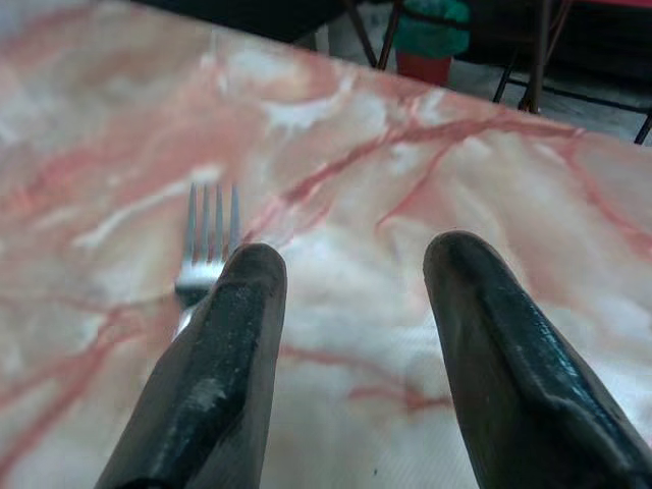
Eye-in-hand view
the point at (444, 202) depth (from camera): 186 mm
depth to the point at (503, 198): 185 mm
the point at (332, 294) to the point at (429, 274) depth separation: 53 mm
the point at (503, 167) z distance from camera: 198 mm
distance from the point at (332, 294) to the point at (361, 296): 11 mm
